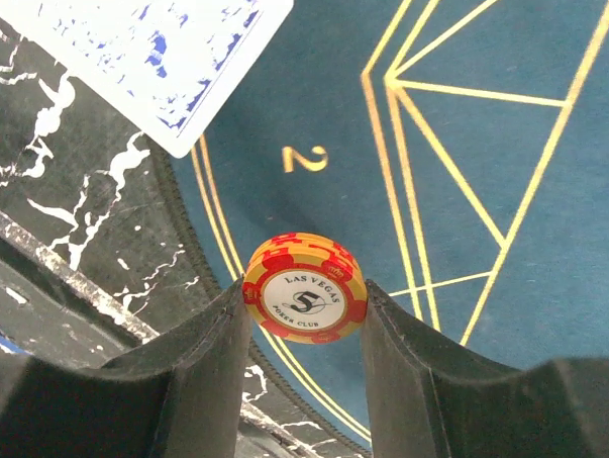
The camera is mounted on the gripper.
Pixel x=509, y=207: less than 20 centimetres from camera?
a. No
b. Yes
b
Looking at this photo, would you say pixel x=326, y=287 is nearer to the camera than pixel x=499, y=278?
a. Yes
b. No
a
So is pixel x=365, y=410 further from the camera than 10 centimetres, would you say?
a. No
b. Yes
b
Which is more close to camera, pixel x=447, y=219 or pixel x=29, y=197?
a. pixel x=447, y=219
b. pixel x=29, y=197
a
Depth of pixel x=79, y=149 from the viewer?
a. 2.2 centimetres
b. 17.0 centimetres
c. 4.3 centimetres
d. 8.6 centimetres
b
